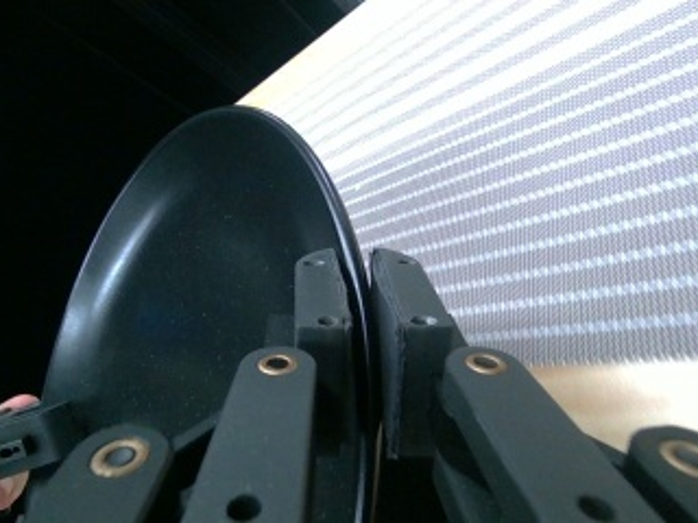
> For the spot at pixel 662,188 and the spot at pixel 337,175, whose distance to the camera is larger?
It would be the spot at pixel 337,175.
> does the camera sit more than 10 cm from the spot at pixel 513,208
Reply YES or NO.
YES.
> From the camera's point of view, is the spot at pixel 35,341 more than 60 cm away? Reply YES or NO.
YES.
